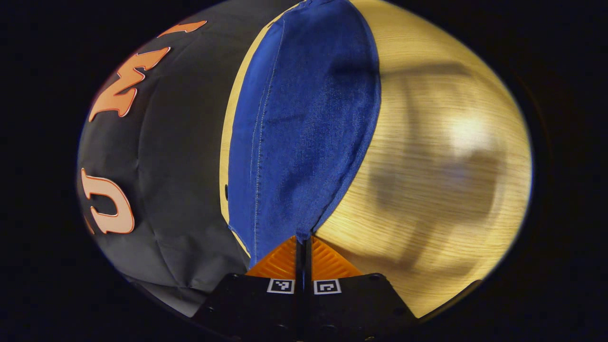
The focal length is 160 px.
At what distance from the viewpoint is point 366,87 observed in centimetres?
9.3

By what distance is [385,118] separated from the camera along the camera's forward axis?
9.0 centimetres

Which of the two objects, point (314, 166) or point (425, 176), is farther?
point (314, 166)

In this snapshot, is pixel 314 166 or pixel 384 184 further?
pixel 314 166

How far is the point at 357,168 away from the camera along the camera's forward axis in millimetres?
110

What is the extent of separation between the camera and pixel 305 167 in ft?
0.480

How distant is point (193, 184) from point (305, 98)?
507 mm

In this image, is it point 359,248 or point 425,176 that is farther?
point 359,248

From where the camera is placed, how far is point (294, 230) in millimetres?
162

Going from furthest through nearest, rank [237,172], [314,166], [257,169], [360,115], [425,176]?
[237,172]
[257,169]
[314,166]
[360,115]
[425,176]

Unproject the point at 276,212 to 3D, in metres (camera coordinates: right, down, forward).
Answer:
(-0.034, 0.055, 0.184)

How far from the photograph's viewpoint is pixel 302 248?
0.375ft

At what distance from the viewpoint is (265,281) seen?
0.062m

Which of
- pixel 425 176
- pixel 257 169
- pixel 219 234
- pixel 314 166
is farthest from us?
pixel 219 234

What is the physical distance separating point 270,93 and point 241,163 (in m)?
0.160

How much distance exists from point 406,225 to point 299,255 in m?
0.083

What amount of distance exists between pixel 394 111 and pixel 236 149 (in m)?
0.294

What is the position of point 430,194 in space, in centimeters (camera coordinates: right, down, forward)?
(8.0, 1.4, 7.0)

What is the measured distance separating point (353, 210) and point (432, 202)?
6.3cm

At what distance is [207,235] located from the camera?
1.603ft

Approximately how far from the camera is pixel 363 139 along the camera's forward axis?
0.103 metres

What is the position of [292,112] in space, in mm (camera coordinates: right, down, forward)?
(-12, -78, 155)

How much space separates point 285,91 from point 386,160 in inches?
5.74
